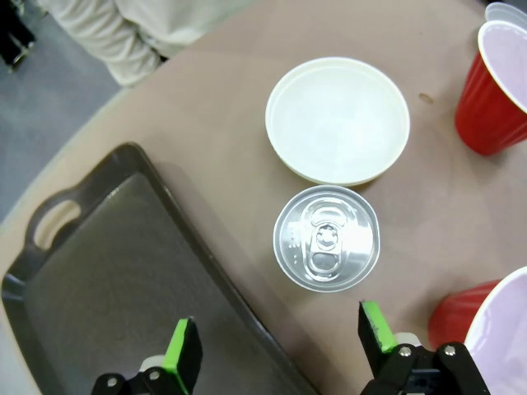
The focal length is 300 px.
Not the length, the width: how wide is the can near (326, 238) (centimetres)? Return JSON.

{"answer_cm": 4.9}

